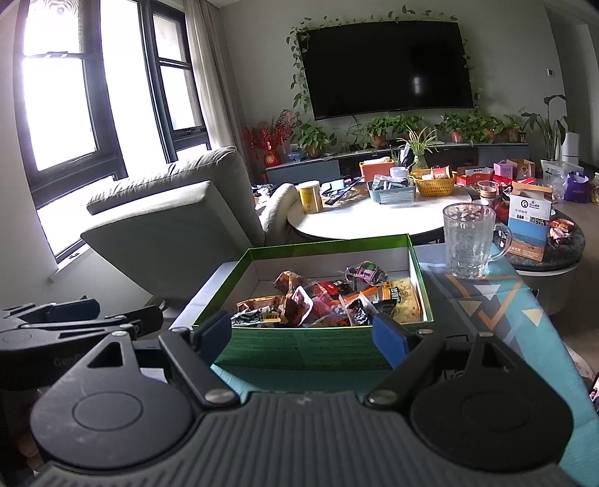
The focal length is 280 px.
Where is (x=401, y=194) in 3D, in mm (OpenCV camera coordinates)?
(371, -206, 981)

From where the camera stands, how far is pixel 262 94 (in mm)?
2405

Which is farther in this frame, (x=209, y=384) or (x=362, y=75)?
(x=362, y=75)

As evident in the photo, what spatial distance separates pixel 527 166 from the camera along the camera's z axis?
1913 millimetres

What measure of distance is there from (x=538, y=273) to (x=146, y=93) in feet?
7.916

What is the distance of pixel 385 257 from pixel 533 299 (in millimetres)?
256

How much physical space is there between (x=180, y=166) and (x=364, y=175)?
2.912 ft

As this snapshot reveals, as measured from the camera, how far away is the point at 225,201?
756mm

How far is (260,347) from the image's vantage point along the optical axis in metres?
0.301

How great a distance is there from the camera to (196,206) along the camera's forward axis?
0.630 meters

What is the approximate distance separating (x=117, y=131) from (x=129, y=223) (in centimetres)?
114.4

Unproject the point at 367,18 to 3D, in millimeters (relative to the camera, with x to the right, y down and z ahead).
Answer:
(612, -2155, 1881)

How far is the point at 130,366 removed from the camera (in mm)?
60

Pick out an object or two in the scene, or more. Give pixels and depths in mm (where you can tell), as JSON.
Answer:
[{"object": "teal patterned cloth", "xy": [498, 299], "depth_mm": 323}, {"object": "glass mug", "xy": [470, 239]}]

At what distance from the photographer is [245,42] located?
215.7 centimetres

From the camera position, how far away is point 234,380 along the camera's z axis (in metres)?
0.311

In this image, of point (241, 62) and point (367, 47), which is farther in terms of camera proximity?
point (241, 62)

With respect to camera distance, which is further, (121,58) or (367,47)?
(367,47)
